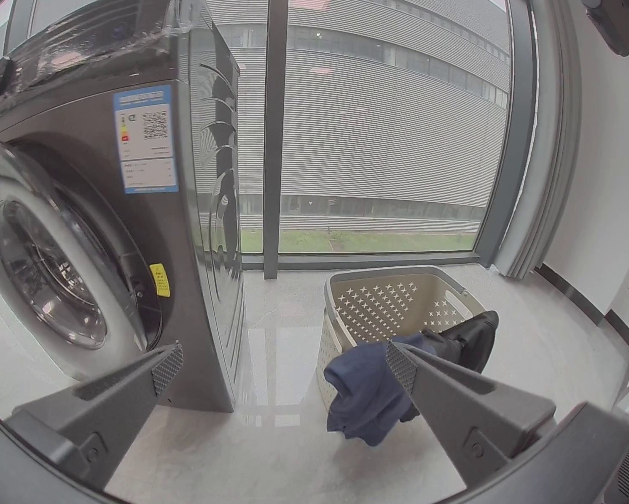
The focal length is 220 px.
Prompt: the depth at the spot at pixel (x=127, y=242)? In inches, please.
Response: Around 8.4 in.

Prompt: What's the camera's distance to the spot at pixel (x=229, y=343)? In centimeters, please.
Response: Around 45.0 cm.

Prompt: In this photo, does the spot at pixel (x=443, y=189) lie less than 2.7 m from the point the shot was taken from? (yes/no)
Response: Yes.

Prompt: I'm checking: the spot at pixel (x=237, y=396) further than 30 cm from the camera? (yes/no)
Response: Yes.

